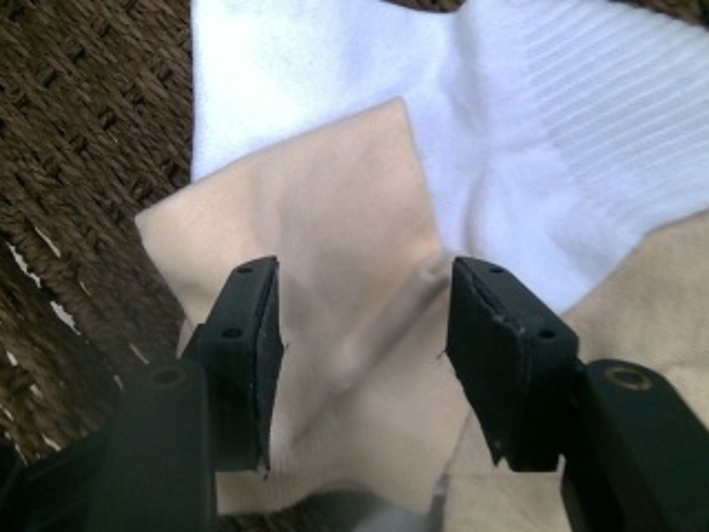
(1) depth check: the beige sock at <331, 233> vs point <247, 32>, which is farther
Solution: point <247, 32>
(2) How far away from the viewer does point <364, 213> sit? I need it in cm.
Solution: 11.3 centimeters
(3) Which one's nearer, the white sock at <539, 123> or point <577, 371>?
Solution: point <577, 371>
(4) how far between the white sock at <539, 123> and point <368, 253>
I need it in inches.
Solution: 2.2 inches
